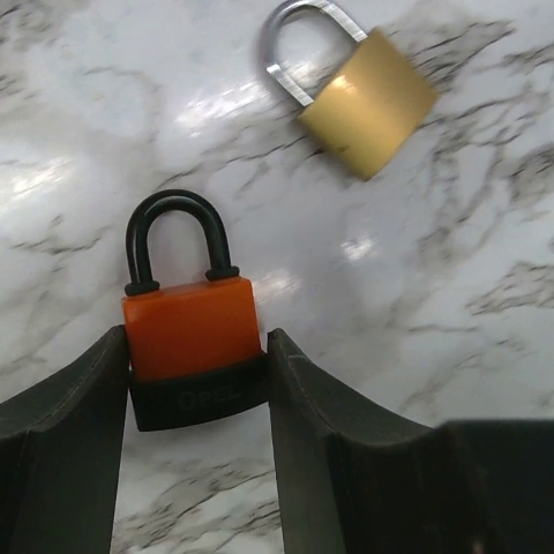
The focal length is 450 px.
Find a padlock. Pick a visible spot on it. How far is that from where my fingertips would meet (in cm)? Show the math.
Where the fingertips would meet: at (199, 339), depth ~ 14.9 cm
Padlock: at (373, 104), depth ~ 14.1 cm
Forward = object depth - fingertip depth = 14.1 - 14.9 = -0.8 cm
Right of the fingertips ~ 5.5 cm
Down from the fingertips ~ -7.4 cm
Total distance = sqrt(forward**2 + right**2 + down**2) = sqrt((-0.8)**2 + 5.5**2 + (-7.4)**2) = 9.3 cm
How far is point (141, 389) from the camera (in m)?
0.135
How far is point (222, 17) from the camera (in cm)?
14.1
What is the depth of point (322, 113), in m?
0.140
